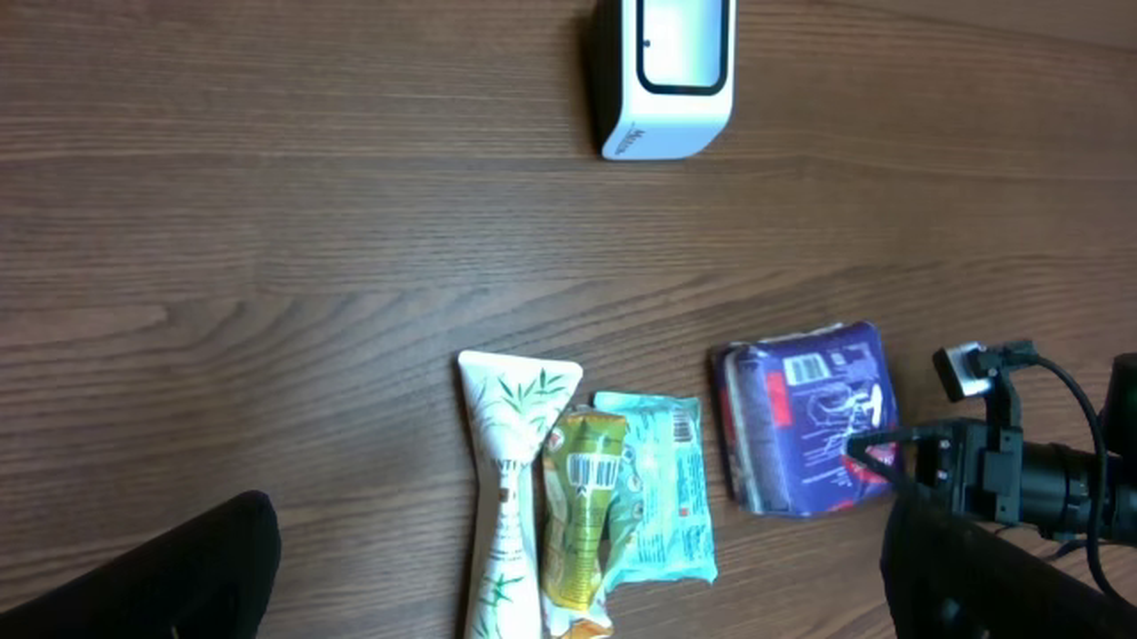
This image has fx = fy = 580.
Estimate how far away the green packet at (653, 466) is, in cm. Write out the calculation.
Real size ~ 12.0 cm
Edges: (650, 397), (660, 579)
Size in pixels = sqrt((660 - 650)**2 + (579 - 397)**2) = 182 px
Depth = focal length * real size / size in pixels = 580 * 12.0 / 182 = 38.2 cm
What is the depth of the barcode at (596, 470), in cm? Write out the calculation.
Real size ~ 2.9 cm
Edges: (568, 469), (616, 472)
Size in pixels = sqrt((616 - 568)**2 + (472 - 469)**2) = 48 px
Depth = focal length * real size / size in pixels = 580 * 2.9 / 48 = 35.0 cm
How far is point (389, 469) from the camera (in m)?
0.357
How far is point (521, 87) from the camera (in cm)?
42.2
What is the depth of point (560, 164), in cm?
42.5
